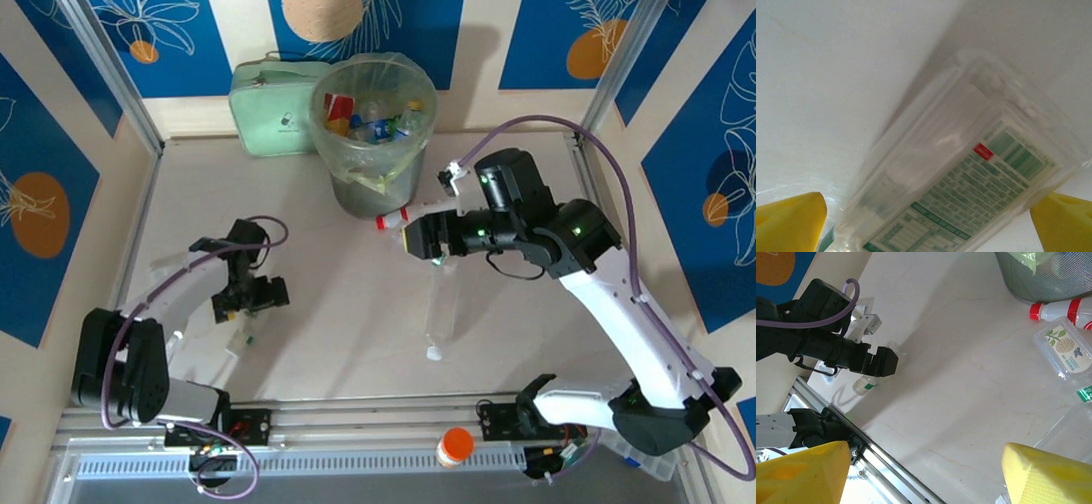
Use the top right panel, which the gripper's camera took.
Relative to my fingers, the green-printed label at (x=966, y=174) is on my right.
